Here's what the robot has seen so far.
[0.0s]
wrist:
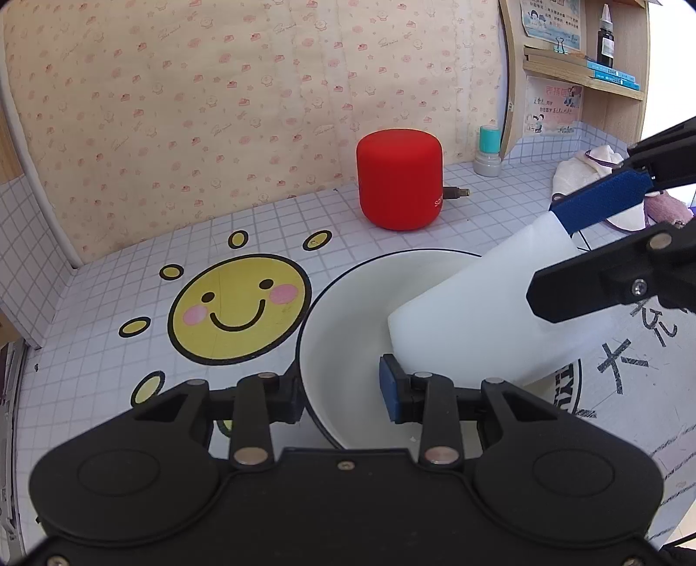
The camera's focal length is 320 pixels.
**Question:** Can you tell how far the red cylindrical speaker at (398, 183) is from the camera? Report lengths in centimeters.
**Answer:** 25.4 centimeters

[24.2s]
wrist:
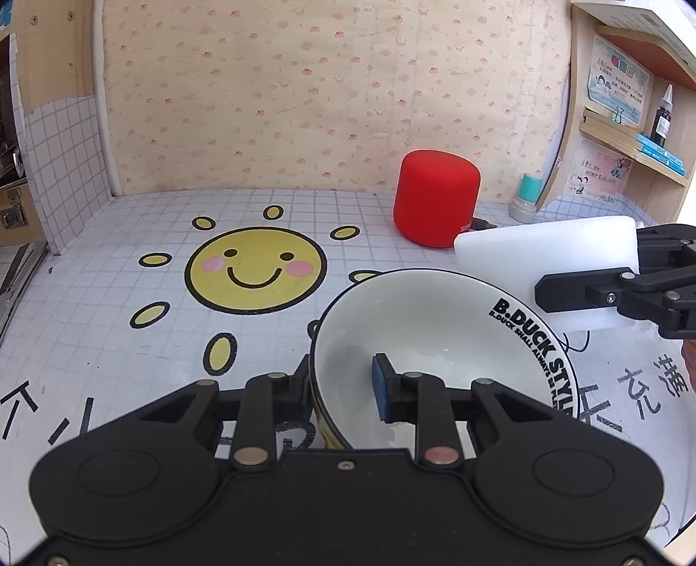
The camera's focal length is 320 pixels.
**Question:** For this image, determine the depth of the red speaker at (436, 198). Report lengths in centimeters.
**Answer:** 26.5 centimeters

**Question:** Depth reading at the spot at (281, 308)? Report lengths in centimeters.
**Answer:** 22.5 centimeters

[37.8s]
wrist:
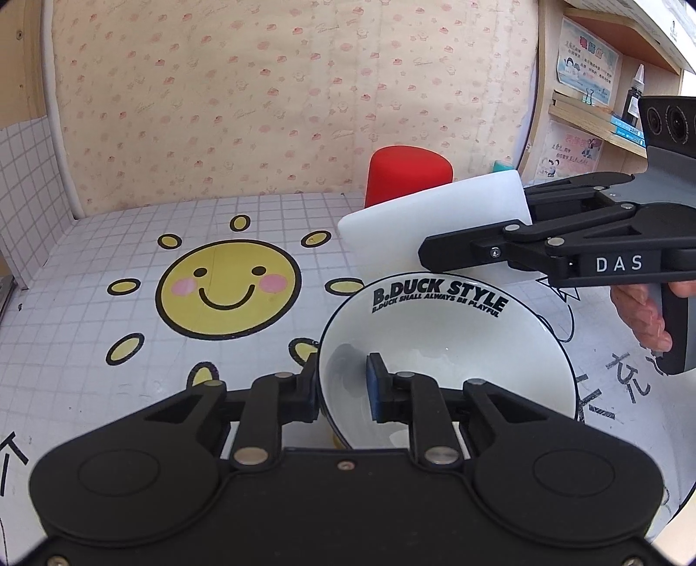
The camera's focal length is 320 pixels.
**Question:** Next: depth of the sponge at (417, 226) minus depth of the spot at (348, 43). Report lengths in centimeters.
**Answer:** -10.4 centimeters

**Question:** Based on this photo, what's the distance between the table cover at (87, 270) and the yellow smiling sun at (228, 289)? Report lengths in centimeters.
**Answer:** 15.9 centimeters

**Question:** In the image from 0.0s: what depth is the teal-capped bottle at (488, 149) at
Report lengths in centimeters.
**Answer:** 35.1 centimeters

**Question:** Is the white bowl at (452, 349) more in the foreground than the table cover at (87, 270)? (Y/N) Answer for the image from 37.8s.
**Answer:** Y

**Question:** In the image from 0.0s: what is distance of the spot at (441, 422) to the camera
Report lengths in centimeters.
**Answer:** 7.1 centimeters

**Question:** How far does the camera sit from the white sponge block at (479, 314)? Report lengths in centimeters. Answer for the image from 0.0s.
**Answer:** 11.7 centimeters

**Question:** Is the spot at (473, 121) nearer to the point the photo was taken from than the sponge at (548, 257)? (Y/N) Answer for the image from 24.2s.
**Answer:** N

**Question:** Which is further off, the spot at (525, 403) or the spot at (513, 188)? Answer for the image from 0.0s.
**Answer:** the spot at (513, 188)

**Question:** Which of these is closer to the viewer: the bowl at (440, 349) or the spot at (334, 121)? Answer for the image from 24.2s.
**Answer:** the bowl at (440, 349)

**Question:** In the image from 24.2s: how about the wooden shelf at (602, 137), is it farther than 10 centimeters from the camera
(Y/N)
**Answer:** Y

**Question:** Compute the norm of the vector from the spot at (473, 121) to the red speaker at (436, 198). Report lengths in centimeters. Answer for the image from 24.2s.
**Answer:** 16.1 centimeters

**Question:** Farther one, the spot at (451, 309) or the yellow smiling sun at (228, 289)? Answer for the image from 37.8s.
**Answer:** the yellow smiling sun at (228, 289)

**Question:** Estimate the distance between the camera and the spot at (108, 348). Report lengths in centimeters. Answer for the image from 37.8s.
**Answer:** 18.0 centimeters

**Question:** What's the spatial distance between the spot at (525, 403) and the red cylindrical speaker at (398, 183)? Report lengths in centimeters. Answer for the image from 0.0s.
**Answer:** 21.2 centimeters

